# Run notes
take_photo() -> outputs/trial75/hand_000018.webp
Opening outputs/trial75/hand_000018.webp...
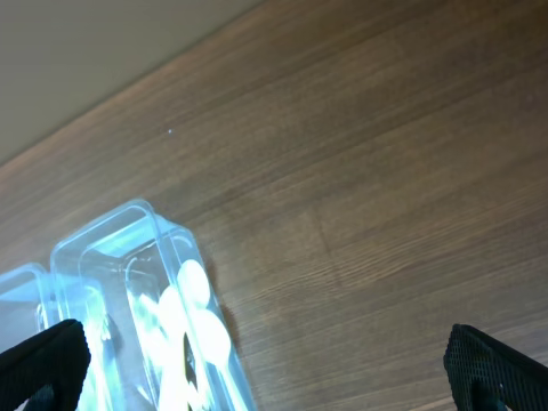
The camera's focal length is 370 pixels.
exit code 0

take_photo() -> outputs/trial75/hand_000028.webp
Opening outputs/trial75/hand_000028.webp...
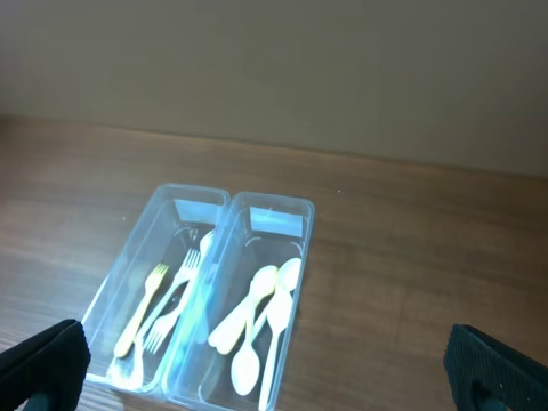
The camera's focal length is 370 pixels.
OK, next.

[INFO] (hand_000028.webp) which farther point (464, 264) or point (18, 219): point (18, 219)
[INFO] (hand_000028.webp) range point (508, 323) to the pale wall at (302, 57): 52.7 cm
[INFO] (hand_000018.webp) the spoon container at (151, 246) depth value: 45.9 cm
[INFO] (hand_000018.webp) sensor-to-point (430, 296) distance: 36.3 cm
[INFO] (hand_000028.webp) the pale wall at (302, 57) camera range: 64.7 cm
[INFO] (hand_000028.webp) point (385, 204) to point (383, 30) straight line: 29.6 cm
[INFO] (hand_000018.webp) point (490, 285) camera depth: 35.1 cm
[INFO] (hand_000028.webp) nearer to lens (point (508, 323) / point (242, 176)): point (508, 323)
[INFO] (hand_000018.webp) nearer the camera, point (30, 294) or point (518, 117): point (518, 117)
